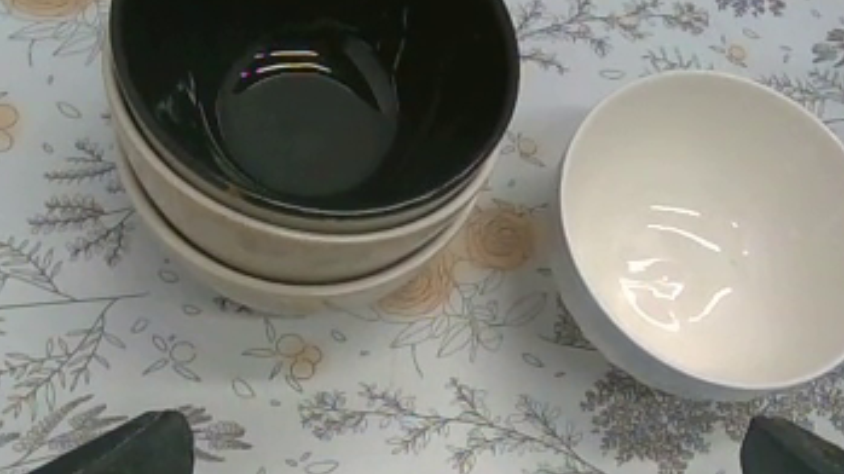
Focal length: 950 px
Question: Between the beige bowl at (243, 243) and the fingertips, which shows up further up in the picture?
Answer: the beige bowl at (243, 243)

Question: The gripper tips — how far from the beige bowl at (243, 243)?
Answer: 0.129m

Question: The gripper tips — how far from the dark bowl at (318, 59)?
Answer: 0.191m

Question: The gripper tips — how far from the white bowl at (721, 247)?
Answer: 0.232m

